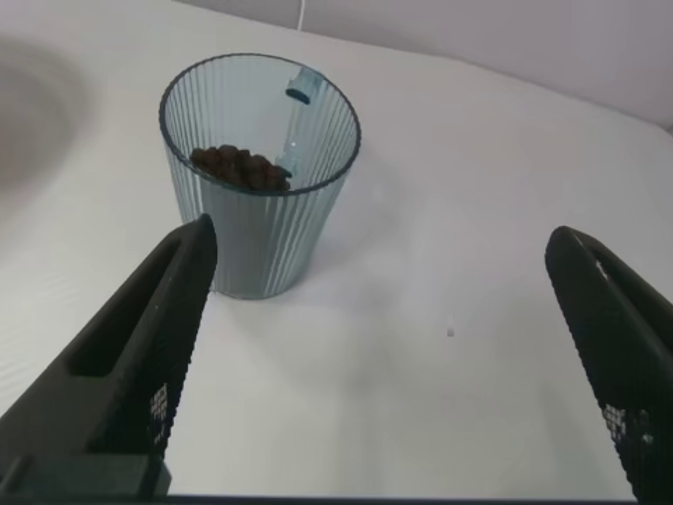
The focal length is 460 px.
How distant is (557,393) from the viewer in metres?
0.278

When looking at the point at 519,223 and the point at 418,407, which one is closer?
the point at 418,407

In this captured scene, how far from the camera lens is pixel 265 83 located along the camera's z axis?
9.32 inches

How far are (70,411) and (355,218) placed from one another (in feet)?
0.835

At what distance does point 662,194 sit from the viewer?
413 millimetres

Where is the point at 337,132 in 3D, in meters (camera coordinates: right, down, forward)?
(0.001, -0.060, 0.227)

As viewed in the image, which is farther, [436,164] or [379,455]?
[436,164]

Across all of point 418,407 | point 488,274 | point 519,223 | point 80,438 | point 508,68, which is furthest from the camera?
point 508,68

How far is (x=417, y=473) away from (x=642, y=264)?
0.261 metres

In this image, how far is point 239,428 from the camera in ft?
0.742

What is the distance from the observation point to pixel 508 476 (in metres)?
0.243

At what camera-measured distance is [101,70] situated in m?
0.335

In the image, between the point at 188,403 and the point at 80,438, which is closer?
the point at 80,438

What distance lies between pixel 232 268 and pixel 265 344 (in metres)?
0.048

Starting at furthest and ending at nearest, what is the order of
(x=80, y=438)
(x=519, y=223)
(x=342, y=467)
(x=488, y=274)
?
(x=519, y=223)
(x=488, y=274)
(x=342, y=467)
(x=80, y=438)

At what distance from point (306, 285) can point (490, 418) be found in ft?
0.435

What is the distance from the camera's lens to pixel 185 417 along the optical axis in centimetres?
22.4

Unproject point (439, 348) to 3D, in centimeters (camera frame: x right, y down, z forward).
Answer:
(6.3, 5.9, 27.6)

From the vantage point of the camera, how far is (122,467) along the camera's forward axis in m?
0.063

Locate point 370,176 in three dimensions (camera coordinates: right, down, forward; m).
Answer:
(0.026, -0.057, 0.340)

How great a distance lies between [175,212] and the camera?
0.933ft

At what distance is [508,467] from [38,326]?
0.848 ft

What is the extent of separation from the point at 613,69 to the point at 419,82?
19.6cm
